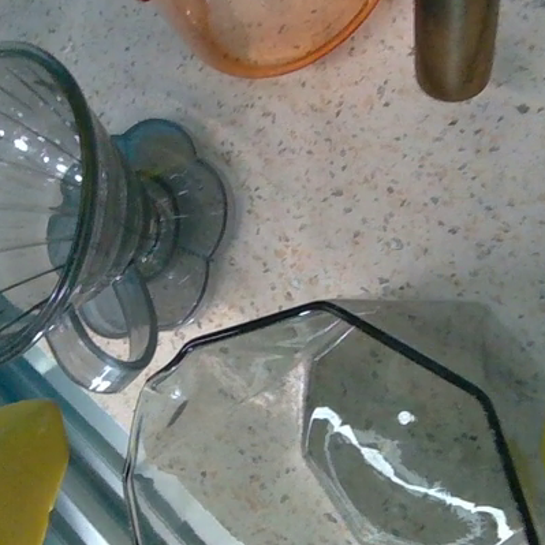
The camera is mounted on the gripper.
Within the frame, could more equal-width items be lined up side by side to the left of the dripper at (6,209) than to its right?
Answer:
no
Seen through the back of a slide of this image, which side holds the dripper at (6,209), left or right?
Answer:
right
